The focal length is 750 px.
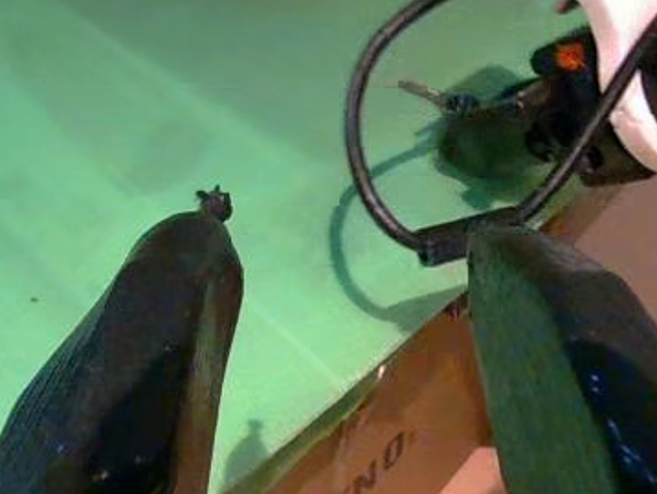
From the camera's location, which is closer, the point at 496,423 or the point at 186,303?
the point at 186,303

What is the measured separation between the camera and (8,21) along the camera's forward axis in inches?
18.78

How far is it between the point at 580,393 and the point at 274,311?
10.09 inches

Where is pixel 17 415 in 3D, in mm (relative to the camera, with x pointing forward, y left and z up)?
(65, 27, -15)

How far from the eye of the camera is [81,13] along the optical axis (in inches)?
18.82

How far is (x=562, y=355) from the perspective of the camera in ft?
0.23

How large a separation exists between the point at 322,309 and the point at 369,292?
22 mm

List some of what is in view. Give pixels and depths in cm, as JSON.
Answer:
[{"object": "key", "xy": [423, 92], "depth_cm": 40.1}]

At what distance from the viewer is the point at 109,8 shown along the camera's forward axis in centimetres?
47.9

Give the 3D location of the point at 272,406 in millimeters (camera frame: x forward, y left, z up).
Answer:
(292, 22, -61)

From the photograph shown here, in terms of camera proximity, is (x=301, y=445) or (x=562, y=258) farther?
(x=301, y=445)

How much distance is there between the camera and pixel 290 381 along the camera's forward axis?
0.30m

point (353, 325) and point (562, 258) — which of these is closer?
point (562, 258)

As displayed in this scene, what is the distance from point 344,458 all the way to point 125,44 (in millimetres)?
317

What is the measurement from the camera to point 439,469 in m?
0.81

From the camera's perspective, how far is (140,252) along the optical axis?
0.272 ft

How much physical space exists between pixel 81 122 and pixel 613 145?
277 mm

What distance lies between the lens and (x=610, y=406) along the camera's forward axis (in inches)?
2.59
